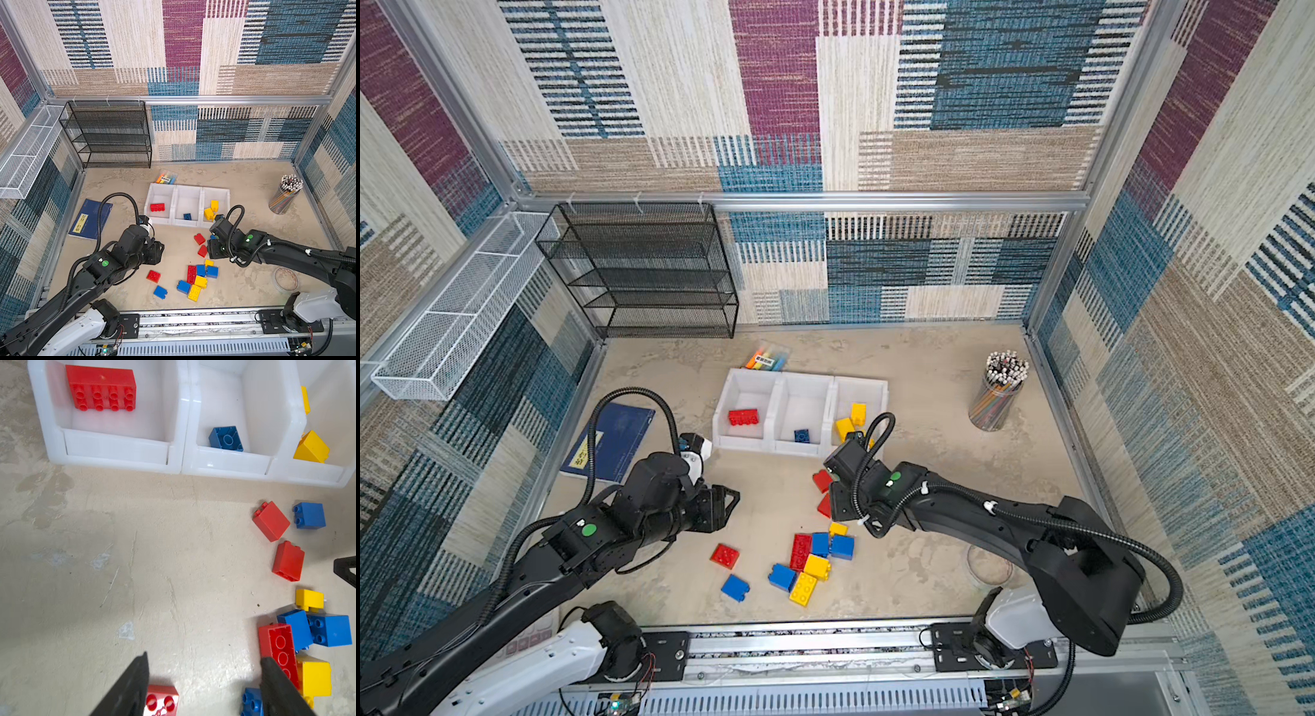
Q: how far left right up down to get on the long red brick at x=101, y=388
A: Left 0.102 meters; up 0.124 meters
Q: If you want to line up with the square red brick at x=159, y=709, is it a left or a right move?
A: Left
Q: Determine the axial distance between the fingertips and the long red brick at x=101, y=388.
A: 0.204 meters
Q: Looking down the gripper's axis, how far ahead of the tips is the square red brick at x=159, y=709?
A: 0.051 meters
